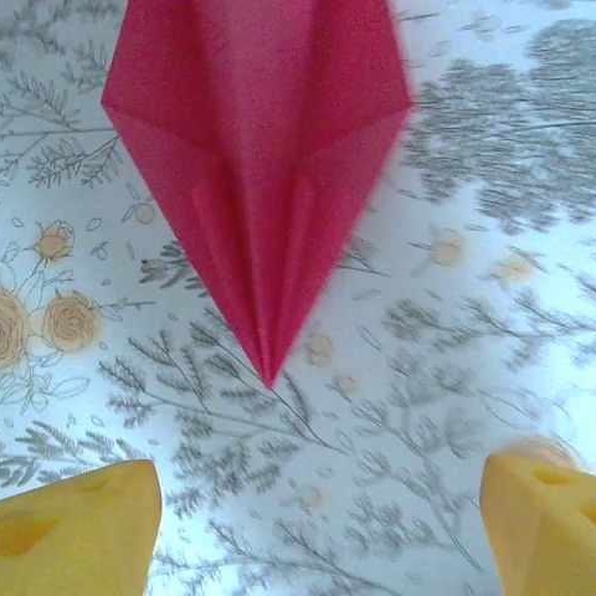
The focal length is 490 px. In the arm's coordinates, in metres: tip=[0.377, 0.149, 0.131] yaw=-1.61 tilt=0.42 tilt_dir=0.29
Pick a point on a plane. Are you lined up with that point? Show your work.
Plane: pixel (262, 162)
Where the gripper would land: (357, 367)
Gap right in the image ~ -0.035 m
Gap up in the image ~ 0.087 m
Image right, in the arm's axes = (cos(yaw), sin(yaw)) = (cos(-1.61), sin(-1.61)) = (-0.039, -0.999)
Image up, in the arm's axes = (-sin(yaw), cos(yaw)) = (0.999, -0.039)
Move = gap right * image right + gap up * image up = -0.035 * (-0.039, -0.999) + 0.087 * (0.999, -0.039) = (0.088, 0.032) m
Goal = tip + move = (0.377, 0.149) + (0.088, 0.032) = (0.465, 0.181) m
Length of the move = sqrt(0.088**2 + 0.032**2) = 0.094 m
Lined up (within 0.02 m)? 0.094 >= 0.02, so no
